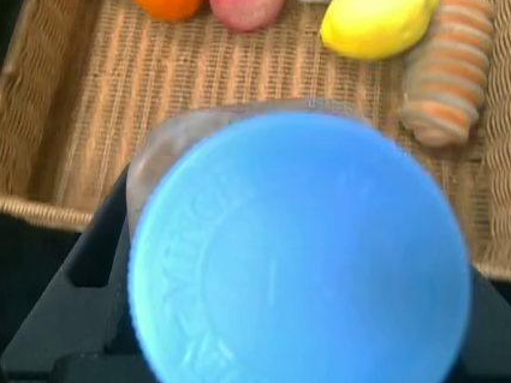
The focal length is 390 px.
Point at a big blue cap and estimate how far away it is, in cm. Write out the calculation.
Position in the image: (302, 282)
Edge pixels: (131, 254), (467, 254)
Size in pixels = 467 - 131 = 336 px
Physical size ~ 5.0 cm
Depth = focal length * physical size / size in pixels = 390 * 5.0 / 336 = 5.8 cm
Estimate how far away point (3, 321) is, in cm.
31.1
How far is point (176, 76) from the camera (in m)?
0.36
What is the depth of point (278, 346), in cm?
5.5
